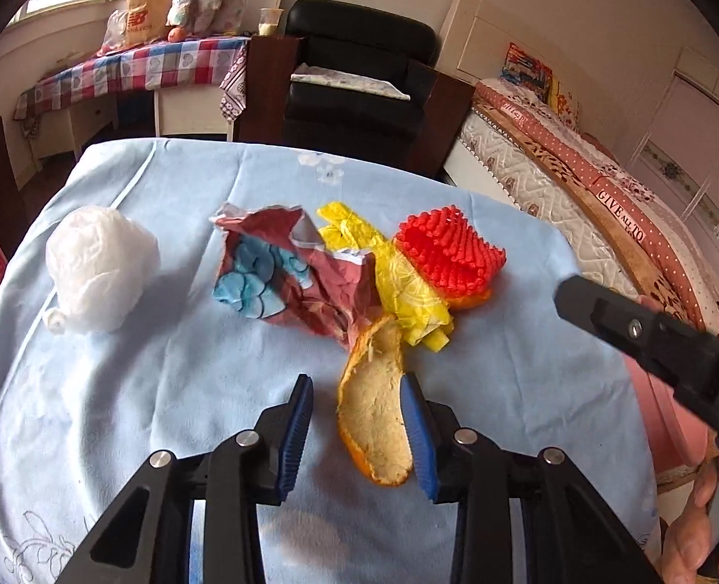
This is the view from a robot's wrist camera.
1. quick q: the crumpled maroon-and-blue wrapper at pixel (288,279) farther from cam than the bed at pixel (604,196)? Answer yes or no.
no
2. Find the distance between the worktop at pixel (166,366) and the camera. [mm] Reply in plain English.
That's 115 mm.
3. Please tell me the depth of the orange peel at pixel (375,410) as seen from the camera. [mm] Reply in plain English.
122 mm.
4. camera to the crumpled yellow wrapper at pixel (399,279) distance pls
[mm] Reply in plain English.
I'd estimate 148 mm.
